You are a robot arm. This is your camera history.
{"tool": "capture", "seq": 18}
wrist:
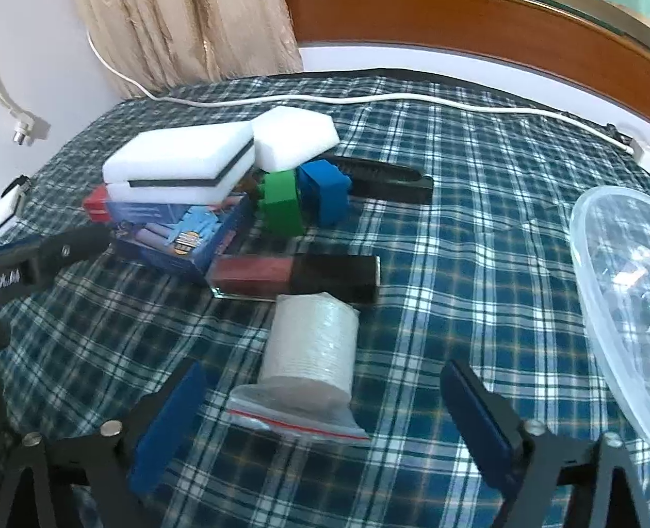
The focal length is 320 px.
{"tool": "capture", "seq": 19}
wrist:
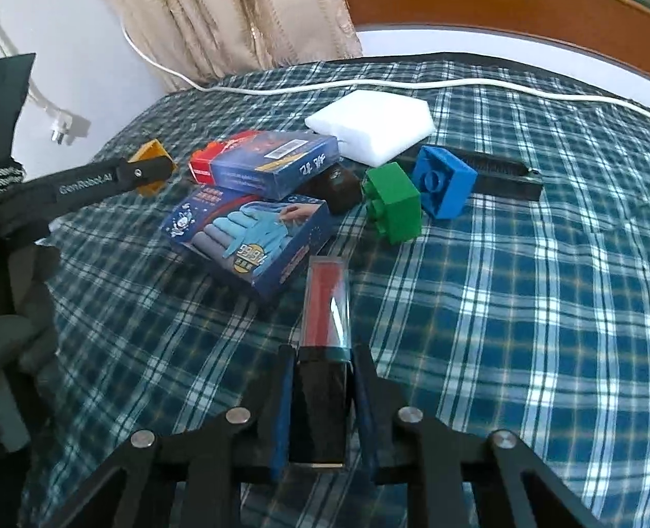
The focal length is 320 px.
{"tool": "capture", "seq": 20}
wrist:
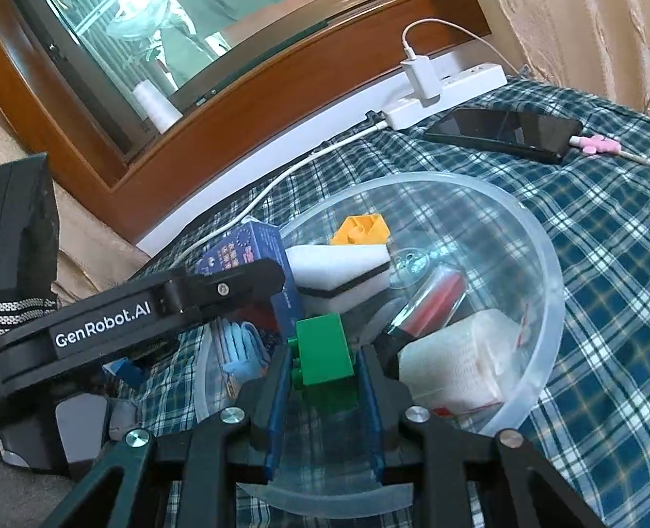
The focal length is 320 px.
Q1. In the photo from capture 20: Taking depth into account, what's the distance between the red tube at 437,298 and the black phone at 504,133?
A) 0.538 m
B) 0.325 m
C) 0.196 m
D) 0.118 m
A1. C

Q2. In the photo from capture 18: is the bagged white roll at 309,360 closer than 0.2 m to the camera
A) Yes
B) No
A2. A

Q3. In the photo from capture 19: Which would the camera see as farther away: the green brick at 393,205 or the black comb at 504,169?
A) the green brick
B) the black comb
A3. B

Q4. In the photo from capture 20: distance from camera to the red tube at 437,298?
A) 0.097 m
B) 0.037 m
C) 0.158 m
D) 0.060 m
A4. C

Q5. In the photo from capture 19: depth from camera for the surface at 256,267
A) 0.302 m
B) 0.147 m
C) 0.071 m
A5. B

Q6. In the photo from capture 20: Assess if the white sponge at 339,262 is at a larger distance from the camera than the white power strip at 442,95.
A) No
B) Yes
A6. A

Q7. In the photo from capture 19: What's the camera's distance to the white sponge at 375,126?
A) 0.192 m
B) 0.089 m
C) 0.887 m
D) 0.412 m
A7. A

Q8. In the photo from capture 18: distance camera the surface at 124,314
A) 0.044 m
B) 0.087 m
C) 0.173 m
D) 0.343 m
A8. C

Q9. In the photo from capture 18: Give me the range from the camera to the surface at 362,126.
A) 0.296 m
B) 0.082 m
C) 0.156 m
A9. A

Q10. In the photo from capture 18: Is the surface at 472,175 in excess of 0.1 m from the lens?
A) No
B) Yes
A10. B

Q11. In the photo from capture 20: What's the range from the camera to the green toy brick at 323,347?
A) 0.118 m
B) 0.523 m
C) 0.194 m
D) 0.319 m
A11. A

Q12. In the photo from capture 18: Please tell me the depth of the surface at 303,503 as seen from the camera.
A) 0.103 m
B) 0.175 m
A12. A

